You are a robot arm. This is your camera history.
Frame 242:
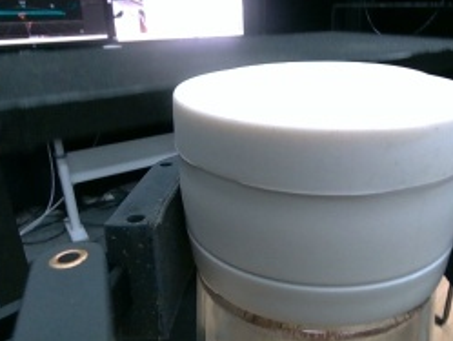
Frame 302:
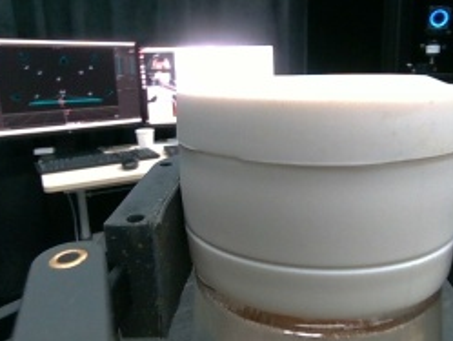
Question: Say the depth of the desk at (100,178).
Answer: 146 cm

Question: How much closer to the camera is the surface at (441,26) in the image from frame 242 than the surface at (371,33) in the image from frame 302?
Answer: 23 cm

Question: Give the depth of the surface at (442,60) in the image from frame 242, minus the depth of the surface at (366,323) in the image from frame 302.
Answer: 20 cm

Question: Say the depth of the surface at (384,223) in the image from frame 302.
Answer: 6 cm

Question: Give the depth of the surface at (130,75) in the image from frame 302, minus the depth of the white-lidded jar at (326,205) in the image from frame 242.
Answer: 168 cm

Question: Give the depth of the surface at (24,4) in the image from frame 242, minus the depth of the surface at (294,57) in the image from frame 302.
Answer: -46 cm

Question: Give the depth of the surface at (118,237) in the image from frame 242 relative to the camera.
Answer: 7 cm

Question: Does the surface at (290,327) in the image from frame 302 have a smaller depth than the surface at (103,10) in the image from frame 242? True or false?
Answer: true

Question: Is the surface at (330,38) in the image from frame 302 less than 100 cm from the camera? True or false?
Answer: false

